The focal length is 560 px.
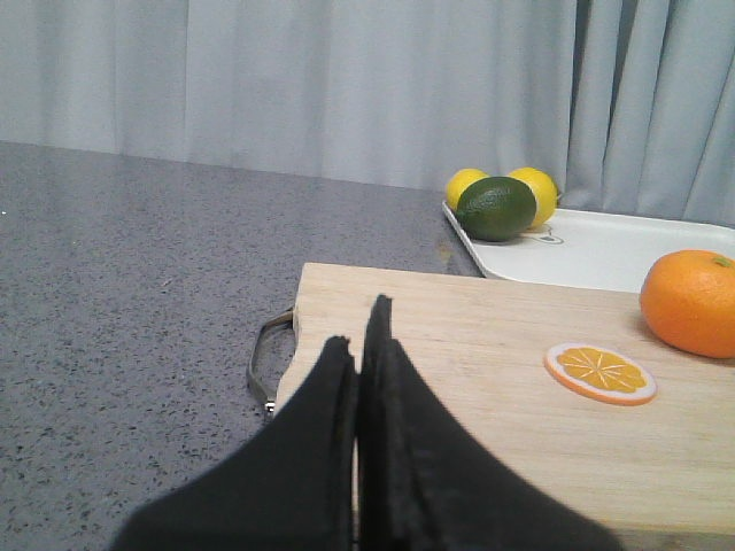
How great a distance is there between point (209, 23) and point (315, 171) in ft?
0.72

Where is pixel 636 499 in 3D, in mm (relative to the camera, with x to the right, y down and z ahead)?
(105, 98, 223)

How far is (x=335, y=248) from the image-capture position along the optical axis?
1.655 ft

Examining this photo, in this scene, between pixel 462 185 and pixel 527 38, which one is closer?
pixel 462 185

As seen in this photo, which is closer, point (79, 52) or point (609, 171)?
point (79, 52)

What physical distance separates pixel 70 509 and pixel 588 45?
2.431 feet

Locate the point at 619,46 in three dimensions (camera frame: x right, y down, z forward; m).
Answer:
(0.327, -0.265, 0.739)

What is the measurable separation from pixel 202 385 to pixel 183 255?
18.5 centimetres

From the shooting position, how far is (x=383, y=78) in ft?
2.39

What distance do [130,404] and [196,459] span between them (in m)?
0.05

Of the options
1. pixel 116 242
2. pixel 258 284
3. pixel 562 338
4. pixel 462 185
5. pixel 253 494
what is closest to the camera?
pixel 253 494

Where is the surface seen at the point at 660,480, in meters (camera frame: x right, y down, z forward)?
(0.121, 0.095, 0.235)

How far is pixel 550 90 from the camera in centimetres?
73.3

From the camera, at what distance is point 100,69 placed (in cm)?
69.8

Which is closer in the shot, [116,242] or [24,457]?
[24,457]

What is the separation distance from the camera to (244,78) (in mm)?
715

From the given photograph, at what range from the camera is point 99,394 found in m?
0.27

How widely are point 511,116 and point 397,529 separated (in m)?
0.74

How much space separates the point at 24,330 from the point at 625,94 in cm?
73.5

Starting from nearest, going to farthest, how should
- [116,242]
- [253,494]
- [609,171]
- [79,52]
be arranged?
[253,494] → [116,242] → [79,52] → [609,171]

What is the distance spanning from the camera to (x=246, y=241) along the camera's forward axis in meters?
0.49

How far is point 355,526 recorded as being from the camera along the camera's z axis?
89 mm

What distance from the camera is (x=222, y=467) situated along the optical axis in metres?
0.07
